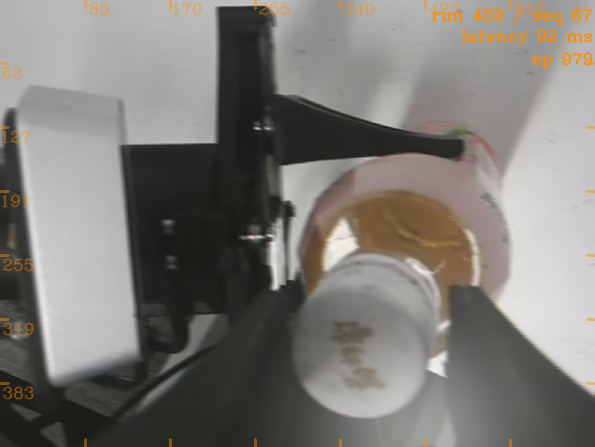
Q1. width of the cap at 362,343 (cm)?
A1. 2.9 cm

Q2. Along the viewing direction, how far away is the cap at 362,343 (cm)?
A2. 11.2 cm

